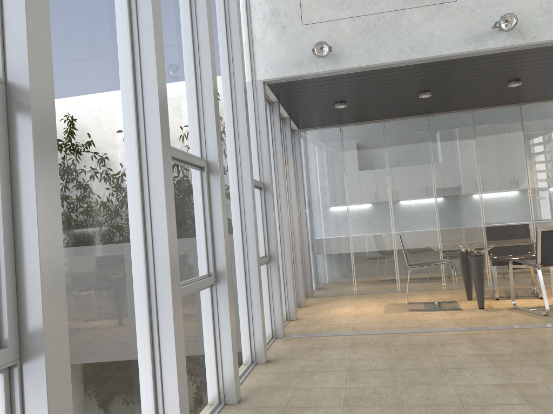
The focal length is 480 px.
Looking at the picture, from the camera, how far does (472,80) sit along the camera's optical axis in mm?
5671

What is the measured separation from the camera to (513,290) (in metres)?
5.53

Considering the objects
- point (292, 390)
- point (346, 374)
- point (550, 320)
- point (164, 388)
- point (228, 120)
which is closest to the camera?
point (164, 388)

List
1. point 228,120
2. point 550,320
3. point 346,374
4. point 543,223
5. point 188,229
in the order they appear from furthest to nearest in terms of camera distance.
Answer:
point 543,223 > point 550,320 > point 228,120 > point 346,374 > point 188,229

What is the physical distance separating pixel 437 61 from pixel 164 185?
3660mm

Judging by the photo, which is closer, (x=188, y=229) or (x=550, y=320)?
(x=188, y=229)

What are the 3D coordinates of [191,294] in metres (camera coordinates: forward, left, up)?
(2.81, 0.50, -0.51)

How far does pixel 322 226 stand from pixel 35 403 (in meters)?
6.44

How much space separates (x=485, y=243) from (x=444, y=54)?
97.5 inches

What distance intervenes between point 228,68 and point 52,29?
2502 millimetres

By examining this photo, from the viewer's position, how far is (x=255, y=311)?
13.3 ft

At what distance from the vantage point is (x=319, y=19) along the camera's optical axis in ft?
16.2

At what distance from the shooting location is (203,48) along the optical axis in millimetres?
3236

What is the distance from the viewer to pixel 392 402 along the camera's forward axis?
2.92 metres

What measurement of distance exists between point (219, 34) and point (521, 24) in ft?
9.57

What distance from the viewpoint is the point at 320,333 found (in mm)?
4947

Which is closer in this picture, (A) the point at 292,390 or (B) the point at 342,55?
(A) the point at 292,390

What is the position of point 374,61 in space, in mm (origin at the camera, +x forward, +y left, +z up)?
(4834, -989, 1469)

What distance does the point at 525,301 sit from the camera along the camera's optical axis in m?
5.86

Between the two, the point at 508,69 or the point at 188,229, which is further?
the point at 508,69

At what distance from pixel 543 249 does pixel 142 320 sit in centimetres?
440

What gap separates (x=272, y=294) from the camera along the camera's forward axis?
494cm

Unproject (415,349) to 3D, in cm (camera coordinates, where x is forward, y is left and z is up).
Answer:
(410, -118, -122)
